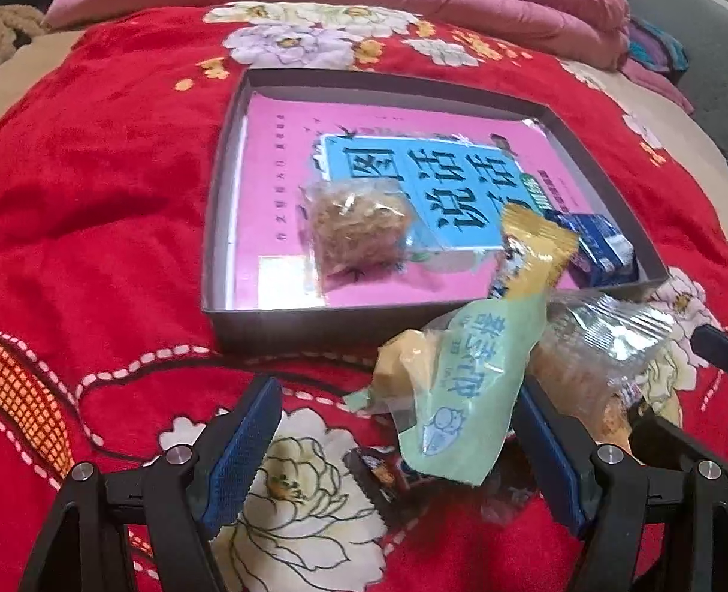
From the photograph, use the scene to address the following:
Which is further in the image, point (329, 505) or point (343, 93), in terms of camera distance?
point (343, 93)

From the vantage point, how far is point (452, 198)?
24.4 centimetres

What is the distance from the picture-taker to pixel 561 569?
0.402 feet

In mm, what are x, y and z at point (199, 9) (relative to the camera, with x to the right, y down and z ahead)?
(-253, -407, 379)

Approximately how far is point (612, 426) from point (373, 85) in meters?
0.309

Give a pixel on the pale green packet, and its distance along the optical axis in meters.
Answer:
[466,381], 0.111 meters

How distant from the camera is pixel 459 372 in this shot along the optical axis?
0.113m

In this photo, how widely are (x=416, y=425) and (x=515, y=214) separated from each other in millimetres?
107

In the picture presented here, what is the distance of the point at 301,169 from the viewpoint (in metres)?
0.235

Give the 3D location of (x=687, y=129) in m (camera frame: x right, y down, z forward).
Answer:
(0.960, -0.499, 0.704)

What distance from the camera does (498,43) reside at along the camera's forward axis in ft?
1.507

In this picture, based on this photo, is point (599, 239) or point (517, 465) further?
point (599, 239)

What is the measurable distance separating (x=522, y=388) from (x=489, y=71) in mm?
405

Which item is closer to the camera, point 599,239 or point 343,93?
point 599,239

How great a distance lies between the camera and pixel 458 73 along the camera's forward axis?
35.2cm

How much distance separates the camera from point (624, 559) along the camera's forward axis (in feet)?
0.132

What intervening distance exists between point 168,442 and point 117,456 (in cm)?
2.3

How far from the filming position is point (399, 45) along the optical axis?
349 millimetres
